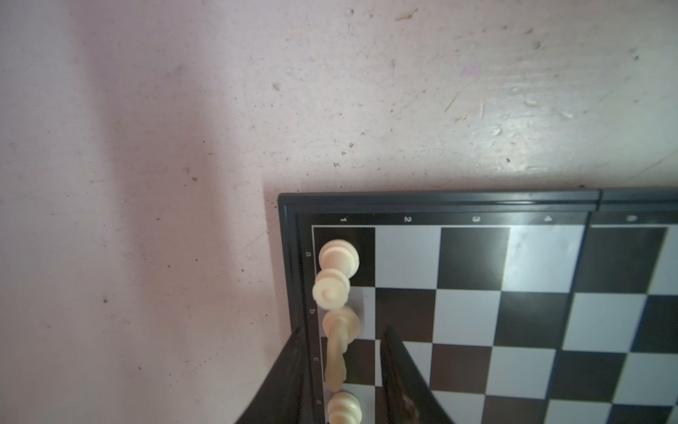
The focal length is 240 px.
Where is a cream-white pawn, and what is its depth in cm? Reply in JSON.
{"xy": [337, 257], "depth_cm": 9.6}
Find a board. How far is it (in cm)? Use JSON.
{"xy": [526, 296], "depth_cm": 10.3}
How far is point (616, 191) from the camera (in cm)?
8.7
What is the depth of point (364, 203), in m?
0.099
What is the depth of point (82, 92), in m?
0.121
